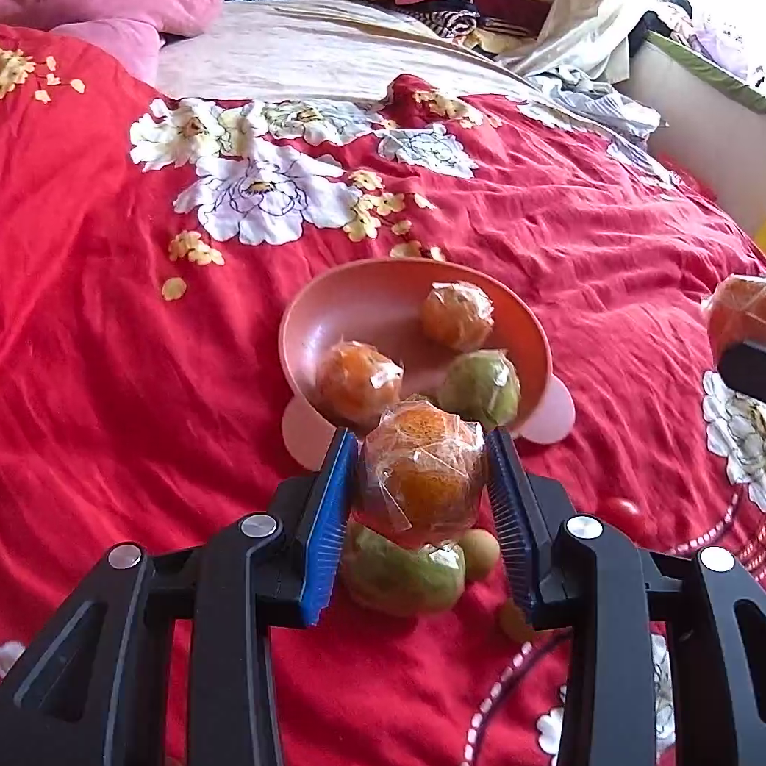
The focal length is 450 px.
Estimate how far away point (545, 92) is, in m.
1.41
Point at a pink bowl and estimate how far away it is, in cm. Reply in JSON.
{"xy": [372, 300], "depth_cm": 27.3}
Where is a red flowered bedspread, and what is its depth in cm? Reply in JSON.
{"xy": [106, 247], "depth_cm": 26.3}
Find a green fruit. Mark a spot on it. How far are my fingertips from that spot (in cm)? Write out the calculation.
Where the fingertips would meet: at (417, 451), depth ≈ 13.1 cm
Green fruit: at (482, 386), depth ≈ 22.3 cm
Ahead = object depth - fingertip depth = 22.3 - 13.1 = 9.2 cm
Right of the fingertips ≈ 3.2 cm
Down from the fingertips ≈ -0.9 cm
Distance = √(ahead² + right² + down²) = √(9.2² + 3.2² + (-0.9)²) = 9.8 cm
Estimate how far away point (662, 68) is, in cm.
148.7
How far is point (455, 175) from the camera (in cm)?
42.4
